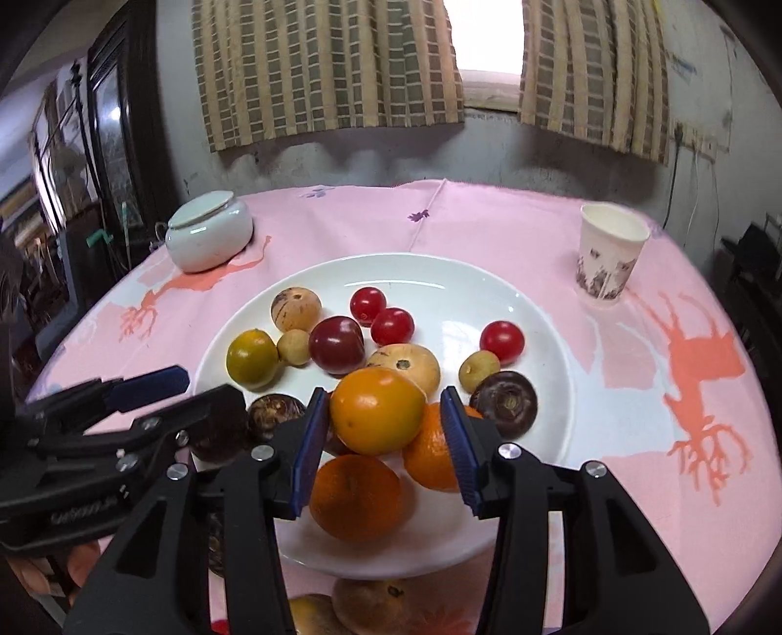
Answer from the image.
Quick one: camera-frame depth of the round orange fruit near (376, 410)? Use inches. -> Around 4 in.
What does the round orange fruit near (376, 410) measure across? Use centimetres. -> 4 cm, roughly.
